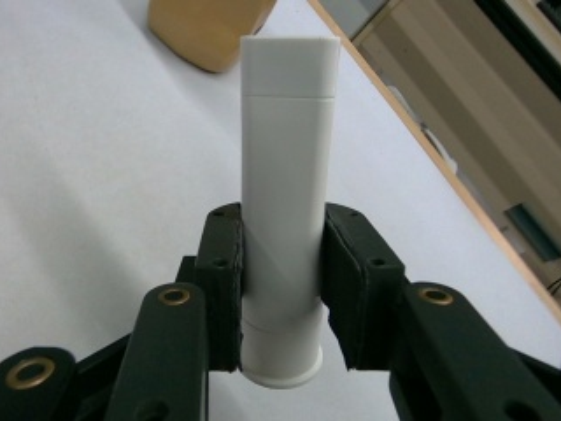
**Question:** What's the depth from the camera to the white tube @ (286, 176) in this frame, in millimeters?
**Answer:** approx. 82 millimeters

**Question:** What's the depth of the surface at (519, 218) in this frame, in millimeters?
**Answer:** approx. 1298 millimeters

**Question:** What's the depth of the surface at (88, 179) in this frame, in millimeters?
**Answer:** approx. 152 millimeters

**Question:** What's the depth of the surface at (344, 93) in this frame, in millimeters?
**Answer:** approx. 355 millimeters

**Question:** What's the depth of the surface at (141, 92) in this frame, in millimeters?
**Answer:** approx. 196 millimeters

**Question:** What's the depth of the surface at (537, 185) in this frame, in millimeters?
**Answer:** approx. 1252 millimeters

